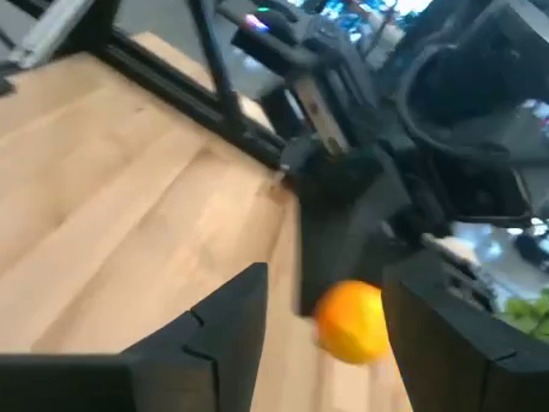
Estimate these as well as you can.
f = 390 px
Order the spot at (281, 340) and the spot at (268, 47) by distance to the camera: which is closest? I'd say the spot at (281, 340).
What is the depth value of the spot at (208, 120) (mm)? Estimated at 566 millimeters.
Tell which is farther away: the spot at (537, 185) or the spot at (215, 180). That's the spot at (215, 180).
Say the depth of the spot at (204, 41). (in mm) About 512 millimeters from the camera.
